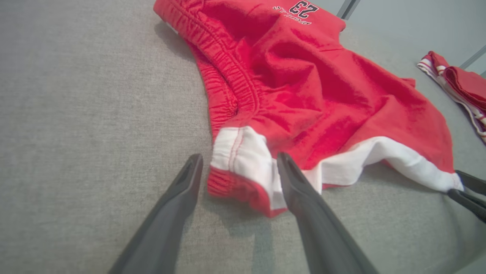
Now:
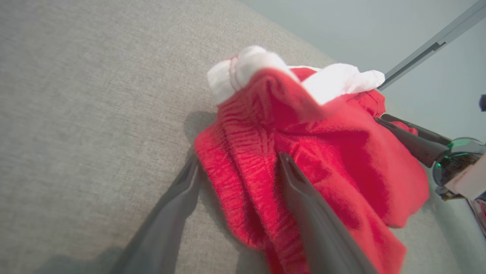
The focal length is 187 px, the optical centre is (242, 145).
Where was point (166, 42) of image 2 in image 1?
[104, 12]
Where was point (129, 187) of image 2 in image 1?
[96, 92]
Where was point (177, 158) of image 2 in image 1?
[127, 73]
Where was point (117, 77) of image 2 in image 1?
[72, 38]
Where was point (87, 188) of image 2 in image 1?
[68, 96]
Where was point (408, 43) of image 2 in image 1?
out of view
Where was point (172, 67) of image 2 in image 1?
[112, 25]
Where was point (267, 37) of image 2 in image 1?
out of view
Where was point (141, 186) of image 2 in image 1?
[104, 90]
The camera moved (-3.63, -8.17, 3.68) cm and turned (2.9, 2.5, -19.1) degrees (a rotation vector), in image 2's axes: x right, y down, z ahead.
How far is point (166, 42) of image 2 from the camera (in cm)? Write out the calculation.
Match in image 1: (104, 12)
Lens distortion: too large to triangulate
Estimated depth: about 14.0 cm
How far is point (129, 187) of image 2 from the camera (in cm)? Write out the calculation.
Match in image 1: (96, 92)
Lens distortion: small
Corrected for the turn = (96, 92) rotated by (-2.9, -2.5, 19.1) degrees = (110, 54)
Shift in y = 54 - 187 = -133 px
Pixels from centre = 54 - 145 = -91 px
Depth = (focal length * move down - pixels from centre * move ahead) / shift = (187 * (-8.17) - (-91) * 3.68) / (-133) = (-1527.79 - (-334.88)) / (-133) = -1192.91 / (-133) = 9.0 cm
